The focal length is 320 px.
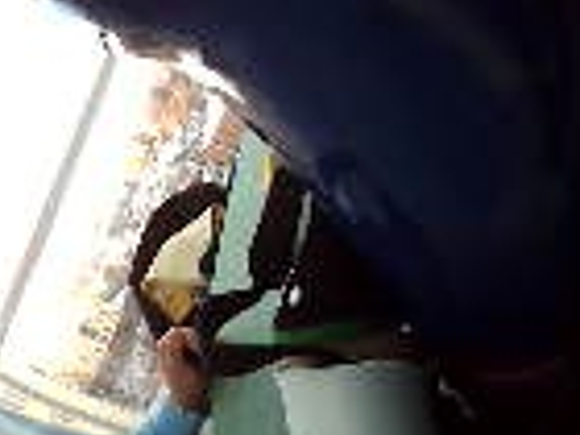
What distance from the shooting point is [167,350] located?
0.42m

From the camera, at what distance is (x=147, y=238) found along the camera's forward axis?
935mm

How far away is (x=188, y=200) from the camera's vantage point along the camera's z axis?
1.01 meters

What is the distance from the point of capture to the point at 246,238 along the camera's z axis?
534 millimetres

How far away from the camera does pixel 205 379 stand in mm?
459

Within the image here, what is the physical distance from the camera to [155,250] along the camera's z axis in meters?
0.93

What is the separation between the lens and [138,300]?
2.836 feet

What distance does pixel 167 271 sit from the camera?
0.83m
